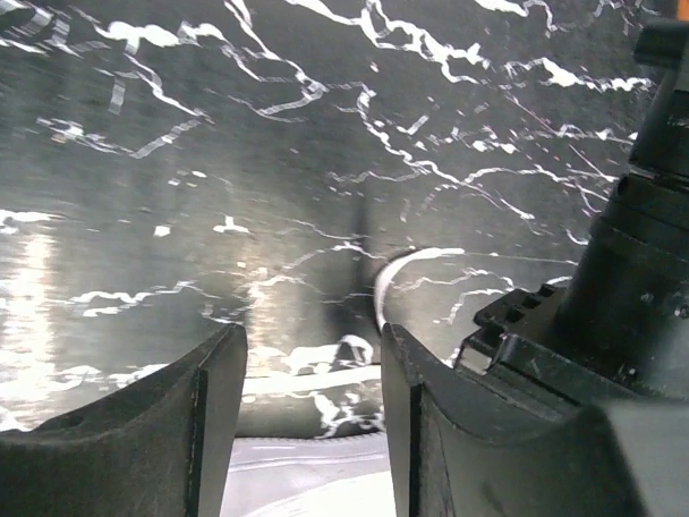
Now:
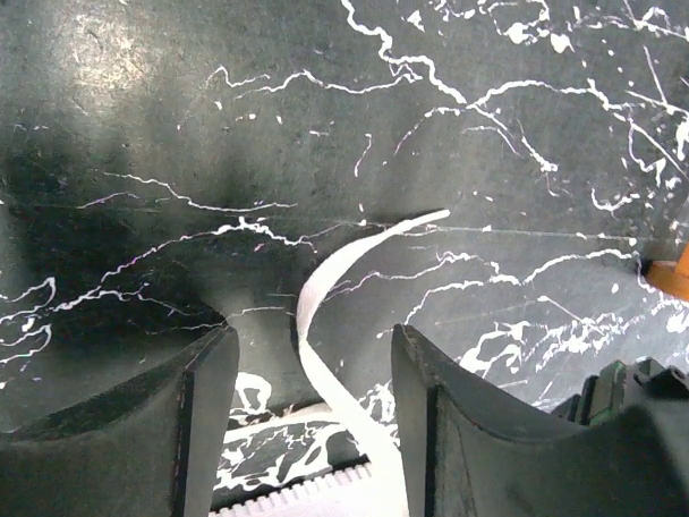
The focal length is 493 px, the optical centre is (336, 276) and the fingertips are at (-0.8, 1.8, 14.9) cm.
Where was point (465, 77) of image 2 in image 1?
[455, 169]
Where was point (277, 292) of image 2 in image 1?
[368, 285]
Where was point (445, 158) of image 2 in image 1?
[454, 211]
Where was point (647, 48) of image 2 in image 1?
[572, 146]
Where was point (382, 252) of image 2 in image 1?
[425, 265]
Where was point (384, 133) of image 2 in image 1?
[415, 199]
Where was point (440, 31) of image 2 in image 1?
[435, 149]
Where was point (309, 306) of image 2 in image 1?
[379, 297]
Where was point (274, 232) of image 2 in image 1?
[364, 251]
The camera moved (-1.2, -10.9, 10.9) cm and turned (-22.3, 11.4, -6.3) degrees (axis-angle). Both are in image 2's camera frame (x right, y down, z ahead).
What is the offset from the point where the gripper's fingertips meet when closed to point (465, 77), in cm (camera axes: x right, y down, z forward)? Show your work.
In image 1: (455, 169)
Lens distortion: small
Corrected for the turn = (455, 169) rotated by (22.3, -11.4, 6.3) degrees = (390, -44)
Disparity in y = -44 - 77 = -121 px
Pixels from centre = -44 - 276 = -320 px
Depth = (focal length · move down - pixels from centre · move ahead) / disparity = (493 · (-10.9) - (-320) · 10.9) / (-121) = (-5373.7 - (-3488)) / (-121) = -1885.7 / (-121) = 15.6 cm
Right of the camera = (x - centre x) · depth / focal length = (465 - 336) · 15.6 / 493 = 4.1 cm
Down from the camera = (y - centre y) · depth / focal length = (77 - 276) · 15.6 / 493 = -6.3 cm
From the fingertips = (right, down, depth) - fingertips = (4.1, -6.3, 15.6) - (-0.8, 1.8, 14.9) = (4.9, -8.1, 0.7) cm
Would the fingertips close on that exact spot? no
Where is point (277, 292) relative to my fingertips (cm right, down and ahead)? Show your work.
In image 1: (368, 285)
Lens distortion: small
Corrected for the turn = (368, 285) rotated by (22.3, -11.4, 6.3) degrees = (277, 81)
Disparity in y = 81 - 292 = -211 px
Pixels from centre = 81 - 276 = -195 px
Depth = (focal length · move down - pixels from centre · move ahead) / disparity = (493 · (-10.9) - (-195) · 10.9) / (-211) = (-5373.7 - (-2125.5)) / (-211) = -3248.2 / (-211) = 15.4 cm
Right of the camera = (x - centre x) · depth / focal length = (277 - 336) · 15.4 / 493 = -1.8 cm
Down from the camera = (y - centre y) · depth / focal length = (292 - 276) · 15.4 / 493 = 0.5 cm
From the fingertips = (right, down, depth) - fingertips = (-1.8, 0.5, 15.4) - (-0.8, 1.8, 14.9) = (-1.0, -1.3, 0.5) cm
Would the fingertips close on that exact spot? maybe
